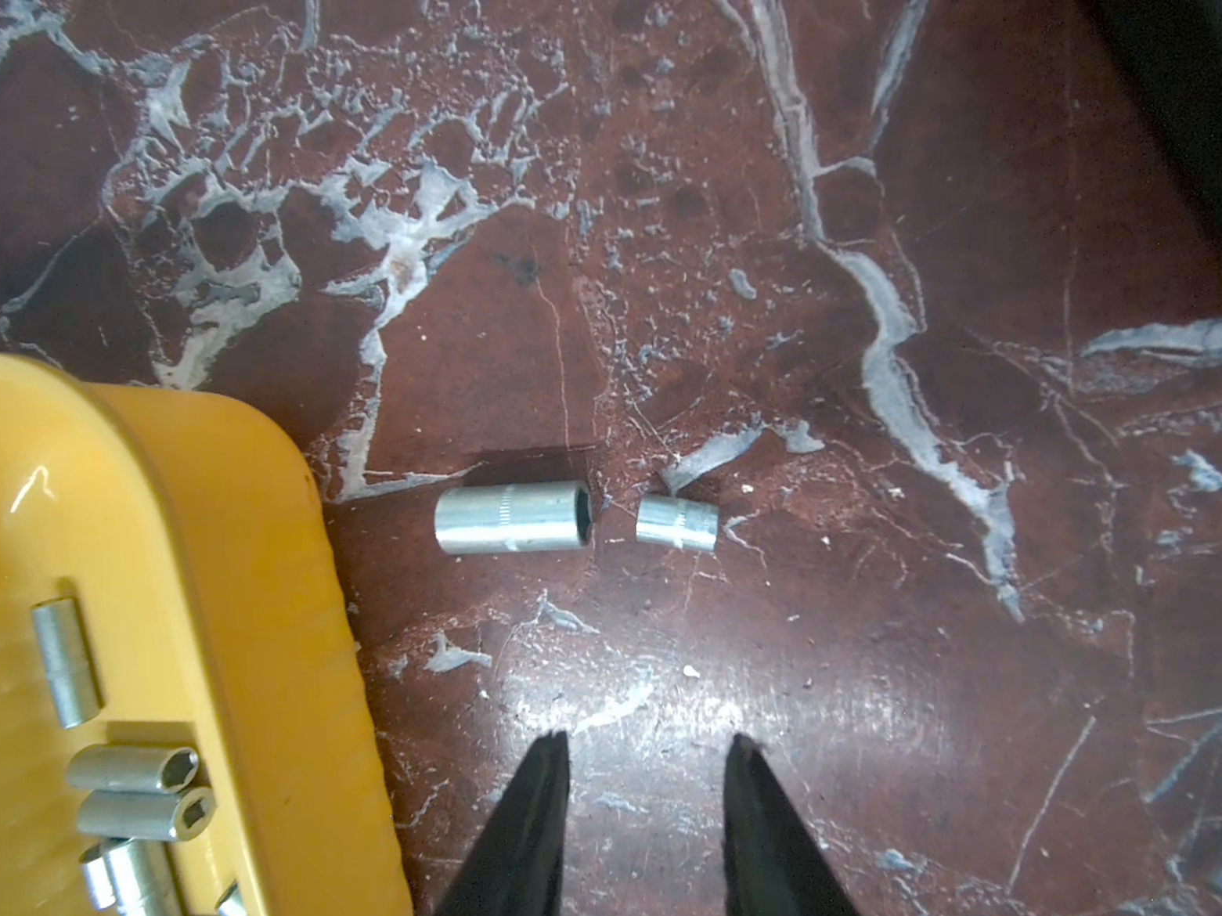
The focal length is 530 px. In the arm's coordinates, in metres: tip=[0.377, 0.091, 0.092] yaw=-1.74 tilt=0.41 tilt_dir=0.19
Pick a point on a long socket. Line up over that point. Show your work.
Long socket: pixel (513, 517)
Where the gripper would land: (679, 606)
Error right in the image ~ -0.049 m
Error up in the image ~ 0.030 m
Image right, in the arm's axes = (cos(yaw), sin(yaw)) = (cos(-1.74), sin(-1.74)) = (-0.168, -0.986)
Image up, in the arm's axes = (-sin(yaw), cos(yaw)) = (0.986, -0.168)
Move = error right * image right + error up * image up = -0.049 * (-0.168, -0.986) + 0.030 * (0.986, -0.168) = (0.038, 0.043) m
Target = tip + move = (0.377, 0.091) + (0.038, 0.043) = (0.415, 0.134) m
Distance to move = sqrt(0.038**2 + 0.043**2) = 0.057 m
Lined up before moving (within 0.02 m)? 0.057 >= 0.02, so no
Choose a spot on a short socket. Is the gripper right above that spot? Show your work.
Short socket: pixel (678, 524)
Where the gripper would land: (679, 606)
Error right in the image ~ 0.001 m
Error up in the image ~ 0.029 m
Image right, in the arm's axes = (cos(yaw), sin(yaw)) = (cos(-1.74), sin(-1.74)) = (-0.168, -0.986)
Image up, in the arm's axes = (-sin(yaw), cos(yaw)) = (0.986, -0.168)
Move = error right * image right + error up * image up = 0.001 * (-0.168, -0.986) + 0.029 * (0.986, -0.168) = (0.028, -0.006) m
Target = tip + move = (0.377, 0.091) + (0.028, -0.006) = (0.405, 0.085) m
Distance to move = sqrt(0.028**2 + (-0.006)**2) = 0.029 m
Lined up (within 0.02 m)? 0.029 >= 0.02, so no
